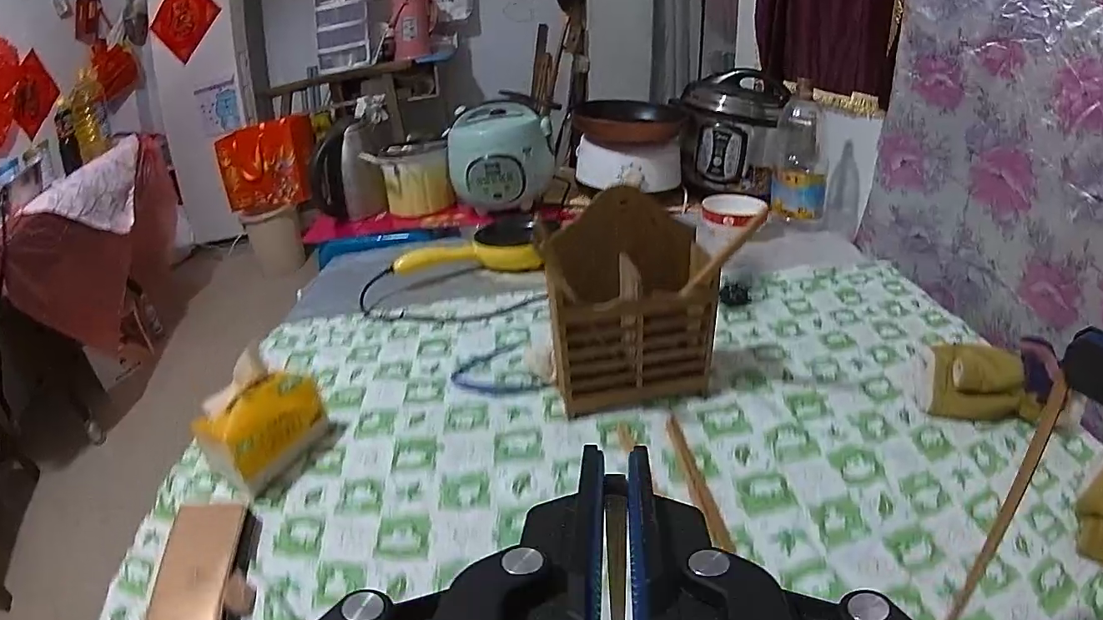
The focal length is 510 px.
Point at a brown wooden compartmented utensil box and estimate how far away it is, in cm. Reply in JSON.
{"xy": [629, 342], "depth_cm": 45.1}
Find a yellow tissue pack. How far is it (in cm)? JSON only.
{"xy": [268, 418], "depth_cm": 37.0}
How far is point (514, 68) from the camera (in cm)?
223.7
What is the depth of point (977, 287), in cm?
65.0
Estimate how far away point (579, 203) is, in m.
1.054
